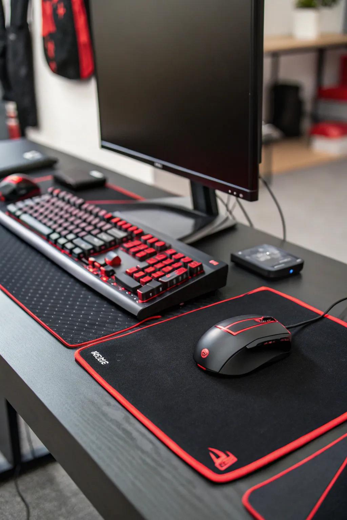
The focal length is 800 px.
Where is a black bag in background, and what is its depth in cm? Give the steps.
Pixel: (287, 108)
Edge pixels: (283, 83), (290, 136)
Size in pixels = √((290 − 283)² + (136 − 83)²) = 53 px
Physical size ≈ 25.5 cm
Depth = focal length × physical size / size in pixels = 800 × 25.5 / 53 = 384.9 cm
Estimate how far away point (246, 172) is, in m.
1.16
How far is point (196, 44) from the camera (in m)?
1.19
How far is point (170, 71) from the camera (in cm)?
125.8
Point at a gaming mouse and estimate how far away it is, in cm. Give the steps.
Pixel: (242, 345)
Edge pixels: (193, 355), (290, 333)
Size in pixels = √((290 − 193)² + (355 − 333)²) = 99 px
Physical size ≈ 12.0 cm
Depth = focal length × physical size / size in pixels = 800 × 12.0 / 99 = 97.0 cm
